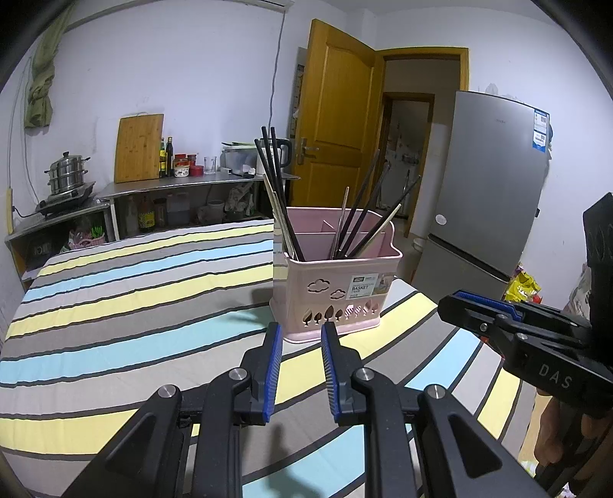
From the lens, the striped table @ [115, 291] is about 30 cm away.
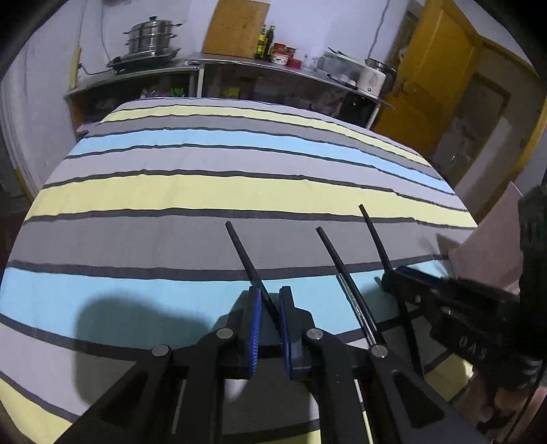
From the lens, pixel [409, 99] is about 98 cm away.
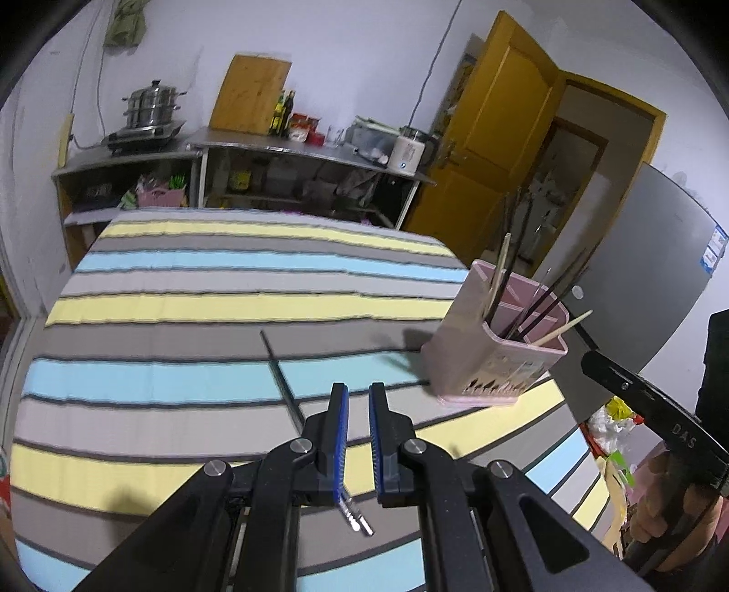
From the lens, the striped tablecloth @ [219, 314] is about 30 cm away.
